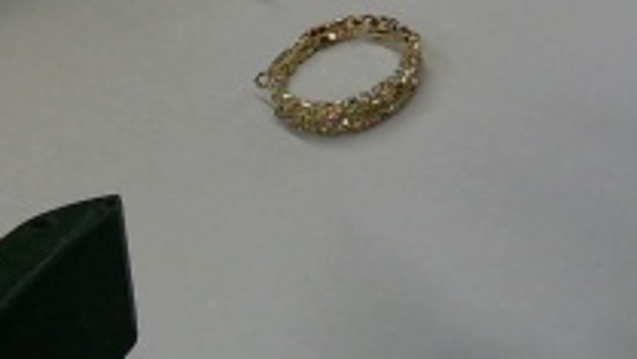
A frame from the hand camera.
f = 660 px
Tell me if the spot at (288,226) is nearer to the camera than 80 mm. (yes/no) no
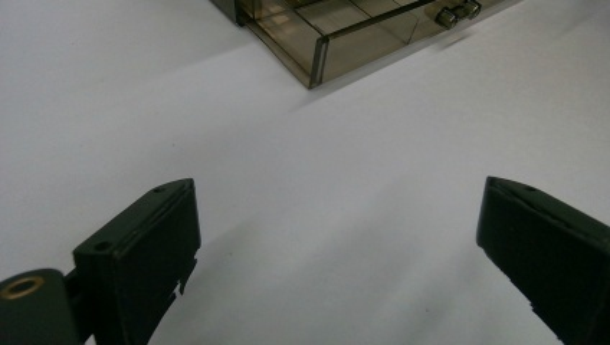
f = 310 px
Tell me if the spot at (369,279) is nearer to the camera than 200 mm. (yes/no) yes
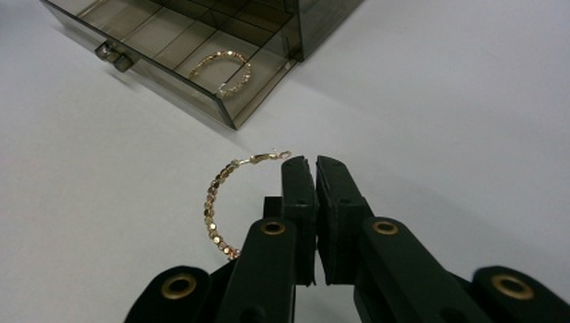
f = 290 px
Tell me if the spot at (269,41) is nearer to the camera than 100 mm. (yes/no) no
